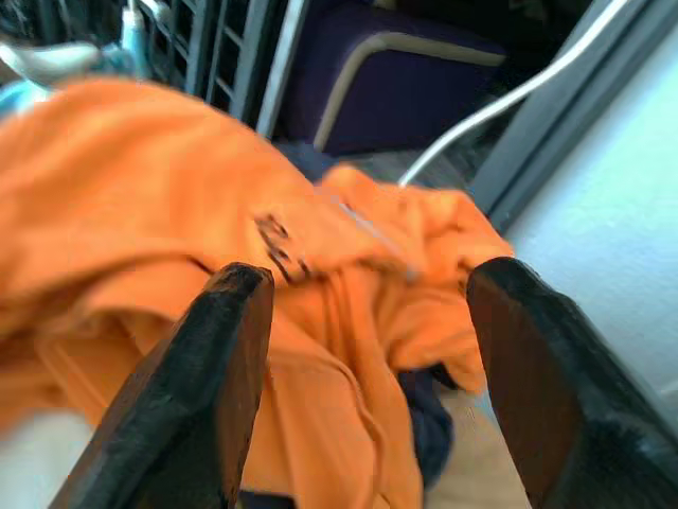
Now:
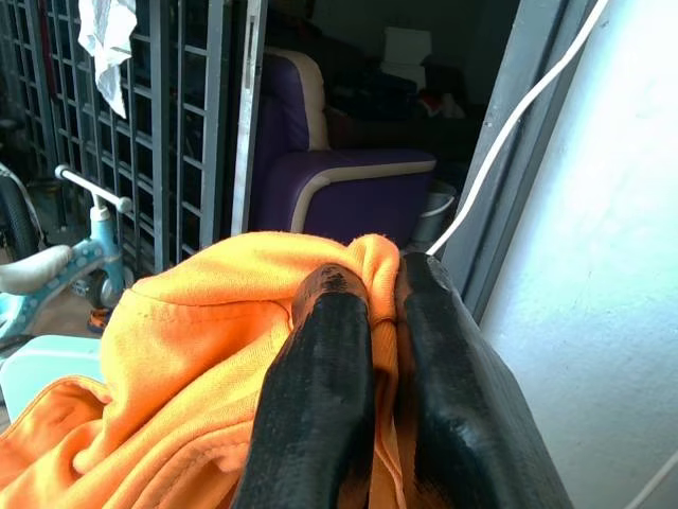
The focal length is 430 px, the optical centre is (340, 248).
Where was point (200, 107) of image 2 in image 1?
out of view
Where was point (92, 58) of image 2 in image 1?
out of view
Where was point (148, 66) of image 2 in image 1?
out of view
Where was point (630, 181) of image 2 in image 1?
out of view
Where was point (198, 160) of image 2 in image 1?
out of view
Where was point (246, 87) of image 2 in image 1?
out of view
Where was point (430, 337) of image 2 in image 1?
on the gripper
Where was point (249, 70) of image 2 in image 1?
out of view
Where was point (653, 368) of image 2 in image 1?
out of view
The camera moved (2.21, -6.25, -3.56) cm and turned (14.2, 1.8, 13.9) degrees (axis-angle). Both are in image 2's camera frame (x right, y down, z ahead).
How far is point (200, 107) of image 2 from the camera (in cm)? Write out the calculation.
Same point in image 1: out of view, so can't triangulate
Estimated depth ≈ 108.1 cm
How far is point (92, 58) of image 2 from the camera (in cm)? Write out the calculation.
Same point in image 1: out of view, so can't triangulate
Estimated depth ≈ 131.4 cm
